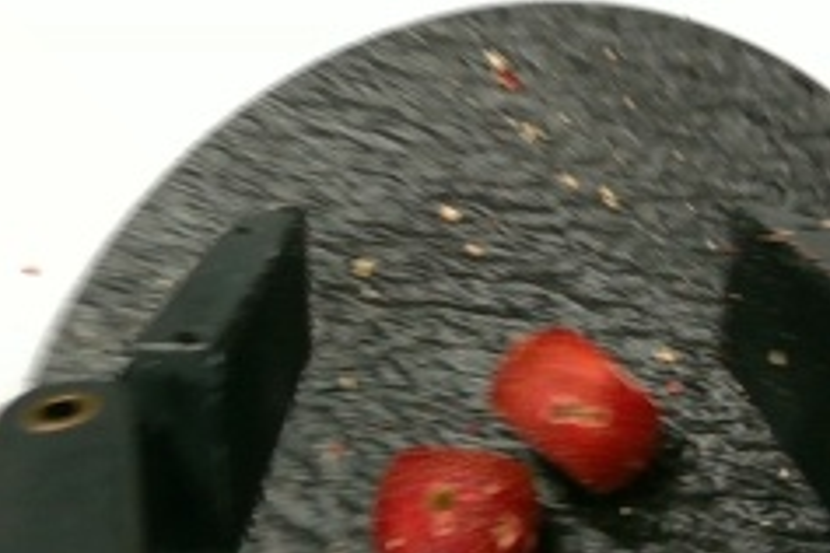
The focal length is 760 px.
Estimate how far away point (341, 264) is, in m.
0.200
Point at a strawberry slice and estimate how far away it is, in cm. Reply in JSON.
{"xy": [457, 495], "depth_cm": 12.6}
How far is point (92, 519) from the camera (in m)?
0.052
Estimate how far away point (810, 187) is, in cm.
16.0
